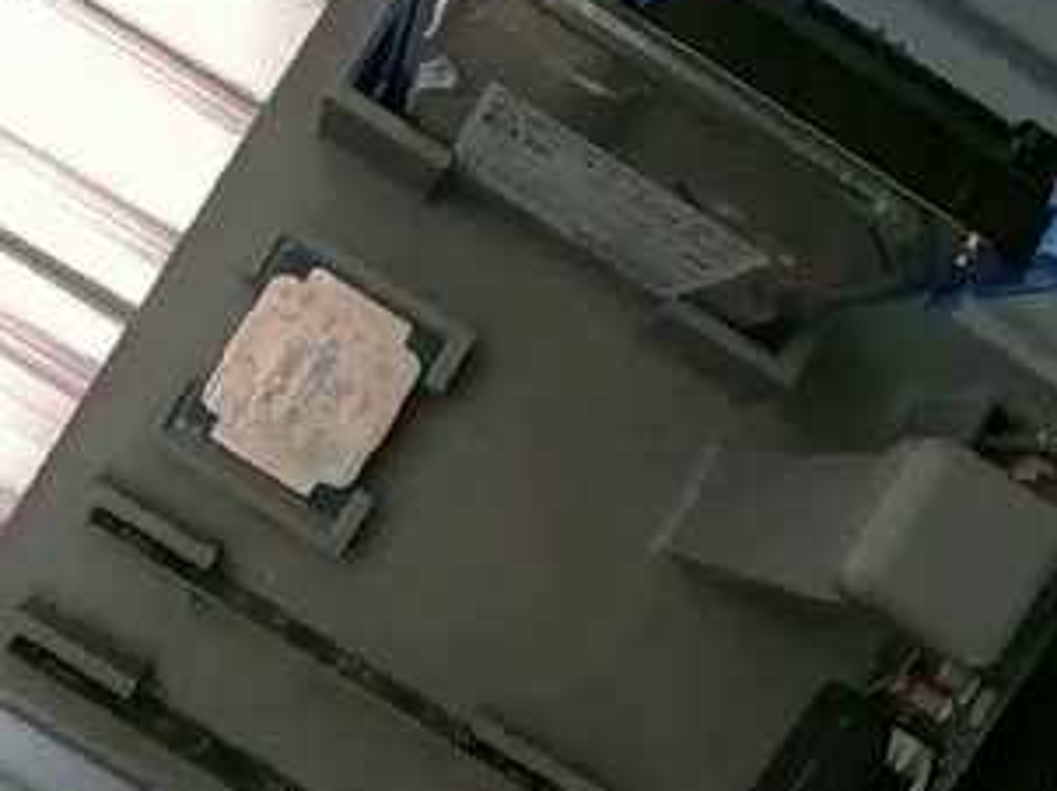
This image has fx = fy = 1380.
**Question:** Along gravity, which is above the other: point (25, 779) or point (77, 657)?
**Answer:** point (77, 657)

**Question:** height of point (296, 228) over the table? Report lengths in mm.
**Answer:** 19

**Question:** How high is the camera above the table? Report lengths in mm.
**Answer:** 355

